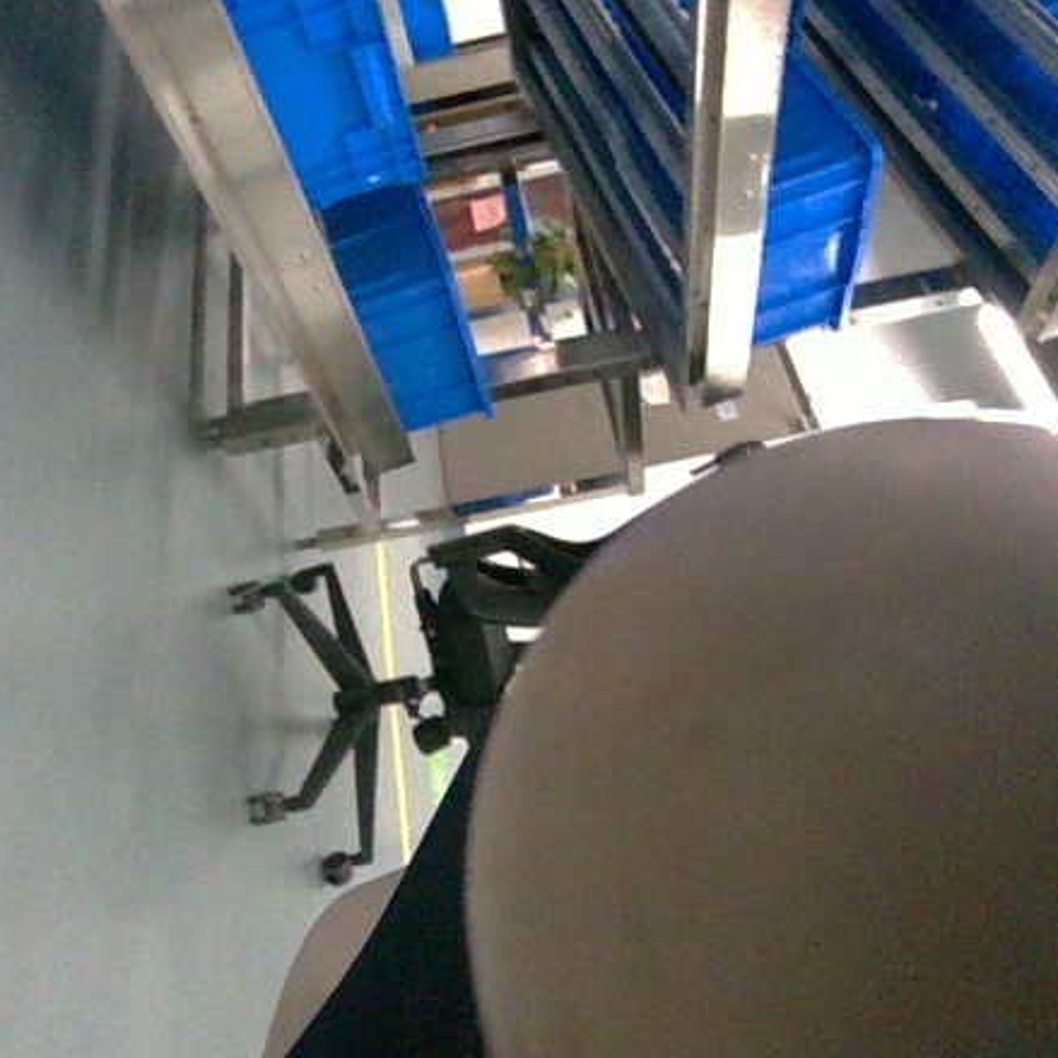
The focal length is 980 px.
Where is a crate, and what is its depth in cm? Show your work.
Pixel: (432, 365)
Opposite edges: (362, 325), (460, 291)
Size in pixels = √((460 − 362)² + (325 − 291)²) = 104 px
True size ≈ 14.7 cm
Distance = focal length × true size / size in pixels = 980 × 14.7 / 104 = 138.5 cm
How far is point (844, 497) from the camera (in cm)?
9.7
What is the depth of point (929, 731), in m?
0.082
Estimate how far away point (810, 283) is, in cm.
141.7
